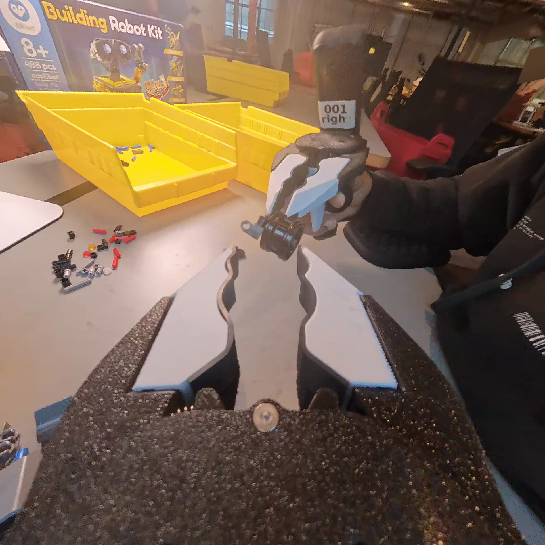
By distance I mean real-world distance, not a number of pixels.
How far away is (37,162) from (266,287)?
0.492 meters

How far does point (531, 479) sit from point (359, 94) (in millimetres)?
343

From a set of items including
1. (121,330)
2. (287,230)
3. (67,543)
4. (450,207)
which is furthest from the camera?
(450,207)

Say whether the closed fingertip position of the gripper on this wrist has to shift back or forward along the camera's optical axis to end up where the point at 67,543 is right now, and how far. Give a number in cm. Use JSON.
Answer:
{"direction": "back", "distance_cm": 11.6}

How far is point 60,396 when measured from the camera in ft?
0.574

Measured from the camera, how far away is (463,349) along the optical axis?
0.239 m

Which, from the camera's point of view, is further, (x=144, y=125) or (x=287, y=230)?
(x=144, y=125)

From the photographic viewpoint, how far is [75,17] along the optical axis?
1.273ft

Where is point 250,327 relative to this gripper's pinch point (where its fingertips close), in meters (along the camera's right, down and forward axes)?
(-0.024, 0.074, 0.094)

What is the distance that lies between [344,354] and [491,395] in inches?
9.25

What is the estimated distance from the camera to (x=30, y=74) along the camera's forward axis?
1.264 feet

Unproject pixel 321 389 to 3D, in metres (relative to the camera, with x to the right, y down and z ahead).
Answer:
(0.013, 0.031, 0.061)

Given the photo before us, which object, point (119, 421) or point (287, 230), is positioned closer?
point (119, 421)

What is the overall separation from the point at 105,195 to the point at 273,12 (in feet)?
17.689

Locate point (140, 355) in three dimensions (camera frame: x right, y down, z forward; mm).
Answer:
(-40, 25, 70)

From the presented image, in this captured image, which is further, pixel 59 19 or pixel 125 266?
pixel 59 19

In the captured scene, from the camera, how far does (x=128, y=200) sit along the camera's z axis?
0.335 metres

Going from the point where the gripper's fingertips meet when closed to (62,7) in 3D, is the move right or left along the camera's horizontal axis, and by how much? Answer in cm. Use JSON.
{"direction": "left", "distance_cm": 34.2}

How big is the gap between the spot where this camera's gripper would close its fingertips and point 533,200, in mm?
334

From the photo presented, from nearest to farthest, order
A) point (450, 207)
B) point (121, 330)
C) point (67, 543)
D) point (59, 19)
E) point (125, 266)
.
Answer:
point (67, 543), point (121, 330), point (125, 266), point (450, 207), point (59, 19)

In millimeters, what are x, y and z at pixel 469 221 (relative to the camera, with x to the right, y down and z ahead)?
(283, -73, 328)

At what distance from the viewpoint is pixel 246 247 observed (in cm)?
34.3

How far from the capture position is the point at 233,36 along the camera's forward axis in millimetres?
3561

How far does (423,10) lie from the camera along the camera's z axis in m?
4.042

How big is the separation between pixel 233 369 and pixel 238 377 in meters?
0.144

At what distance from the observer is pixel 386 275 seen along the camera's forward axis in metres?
0.349

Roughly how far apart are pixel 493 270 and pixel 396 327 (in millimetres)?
271
